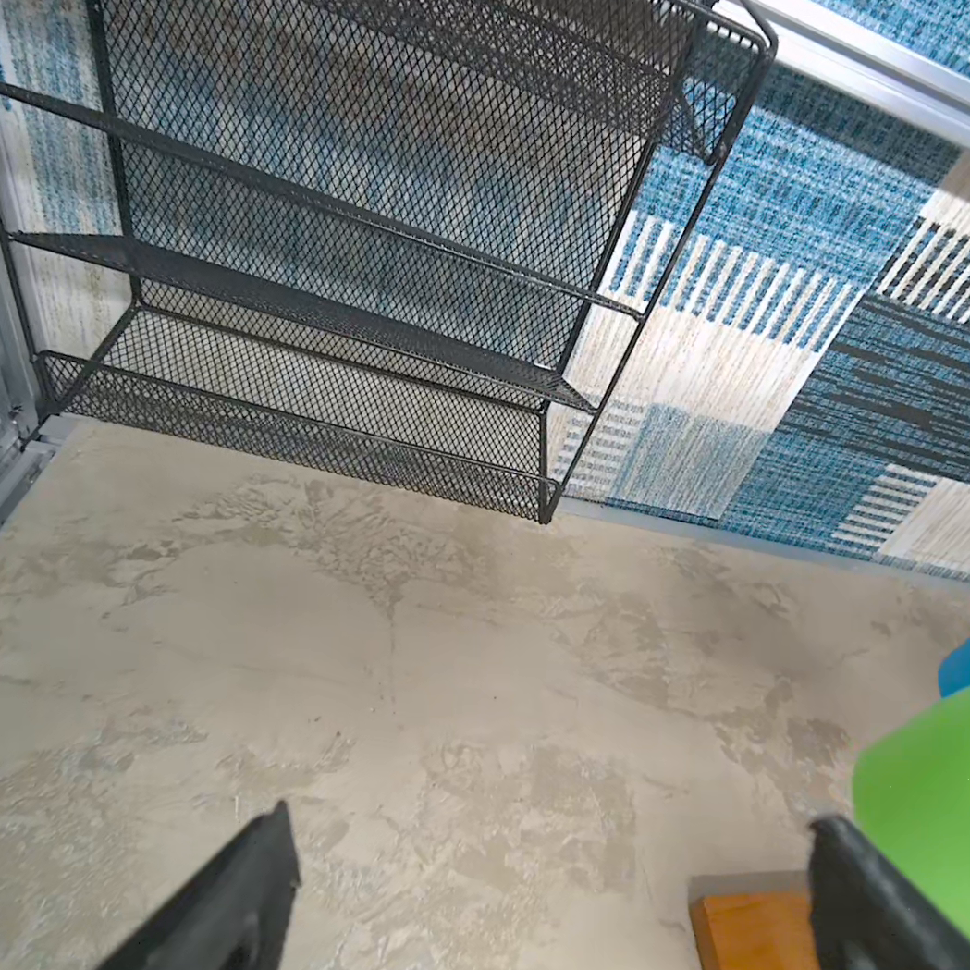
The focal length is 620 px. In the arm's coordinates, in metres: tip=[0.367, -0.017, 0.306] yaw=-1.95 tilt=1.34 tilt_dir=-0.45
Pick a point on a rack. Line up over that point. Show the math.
Rack: at (384, 136)
Spot straight below the gripper: below the image
Error right in the image ≈ -0.100 m
Error up in the image ≈ 0.425 m
Image right, in the arm's axes = (cos(yaw), sin(yaw)) = (cos(-1.95), sin(-1.95)) = (-0.370, -0.929)
Image up, in the arm's axes = (-sin(yaw), cos(yaw)) = (0.929, -0.370)
Move = error right · image right + error up · image up = -0.100 · (-0.370, -0.929) + 0.425 · (0.929, -0.370) = (0.432, -0.064) m
Goal = tip + move = (0.367, -0.017) + (0.432, -0.064) = (0.799, -0.081) m
Distance to move = √(0.432² + (-0.064)²) = 0.437 m
Already lined up (within 0.02 m)? 0.437 ≥ 0.02, so no
